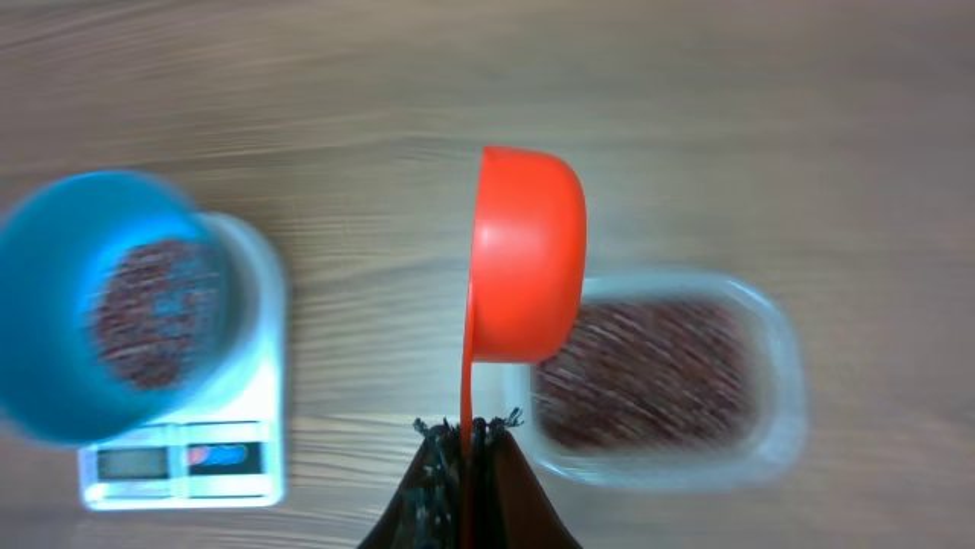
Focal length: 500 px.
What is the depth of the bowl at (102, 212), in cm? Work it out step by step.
Actual size ~ 16.5 cm
Edge pixels: (114, 171), (114, 435)
Apparent size = 435 - 171 = 264 px
Depth = focal length * actual size / apparent size = 500 * 16.5 / 264 = 31.2 cm
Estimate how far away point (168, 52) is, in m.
0.444
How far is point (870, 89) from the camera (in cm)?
36.6
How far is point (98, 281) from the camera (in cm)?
36.2
